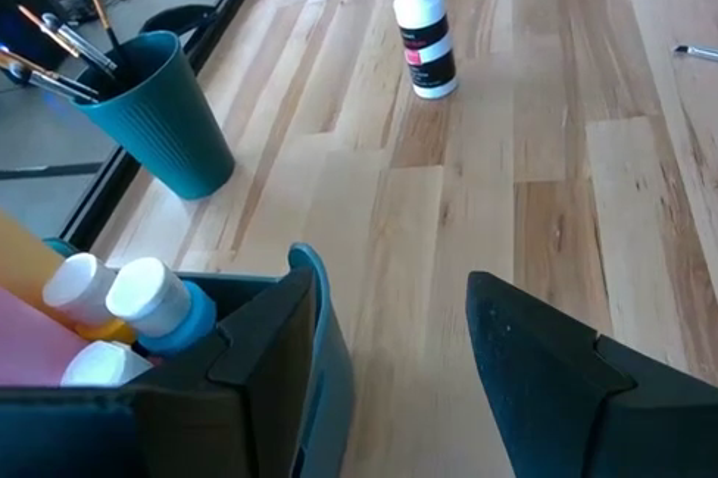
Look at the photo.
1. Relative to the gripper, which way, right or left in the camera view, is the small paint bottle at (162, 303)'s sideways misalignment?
left
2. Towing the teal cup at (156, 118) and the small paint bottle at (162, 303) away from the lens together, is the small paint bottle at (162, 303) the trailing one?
yes
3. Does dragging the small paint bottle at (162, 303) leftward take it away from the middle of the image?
yes
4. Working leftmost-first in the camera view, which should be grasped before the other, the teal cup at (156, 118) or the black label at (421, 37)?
the teal cup
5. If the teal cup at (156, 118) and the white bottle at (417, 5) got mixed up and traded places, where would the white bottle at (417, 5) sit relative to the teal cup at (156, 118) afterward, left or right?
left
